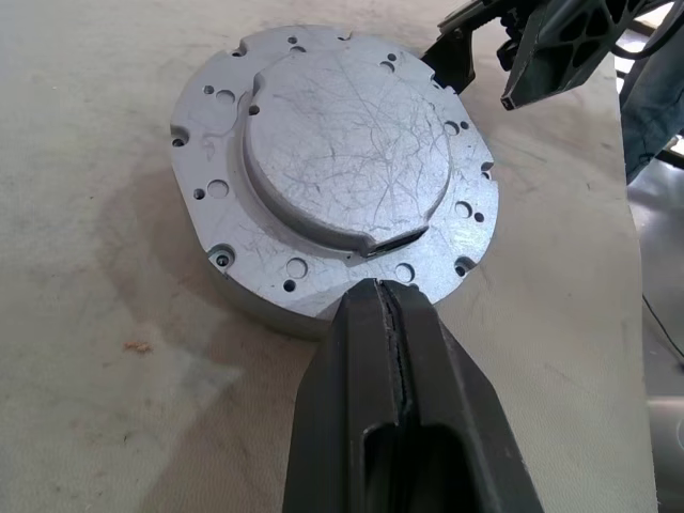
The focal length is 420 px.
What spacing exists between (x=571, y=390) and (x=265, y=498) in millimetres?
98

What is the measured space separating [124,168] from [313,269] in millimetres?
86

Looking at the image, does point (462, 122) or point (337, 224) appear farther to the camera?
point (462, 122)

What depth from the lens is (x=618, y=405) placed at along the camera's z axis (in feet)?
0.434

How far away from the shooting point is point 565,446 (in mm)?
120

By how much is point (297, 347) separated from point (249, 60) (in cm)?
8.6

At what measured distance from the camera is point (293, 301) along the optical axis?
0.326ft

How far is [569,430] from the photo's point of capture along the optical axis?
4.84 inches

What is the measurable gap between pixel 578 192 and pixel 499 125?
0.169 feet

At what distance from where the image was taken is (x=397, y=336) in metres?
0.073

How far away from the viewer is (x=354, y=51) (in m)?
0.129

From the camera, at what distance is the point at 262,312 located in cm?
10.9

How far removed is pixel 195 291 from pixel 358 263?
5.2cm

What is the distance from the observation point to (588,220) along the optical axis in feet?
0.605

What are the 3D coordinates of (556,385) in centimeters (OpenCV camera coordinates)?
(6.8, 4.0, 13.1)

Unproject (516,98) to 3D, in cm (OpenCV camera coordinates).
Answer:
(4.9, -4.5, 11.7)

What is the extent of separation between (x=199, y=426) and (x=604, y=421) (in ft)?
0.393

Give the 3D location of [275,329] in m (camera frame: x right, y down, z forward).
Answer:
(-0.019, 0.020, 0.119)

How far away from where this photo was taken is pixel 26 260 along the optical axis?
0.118m
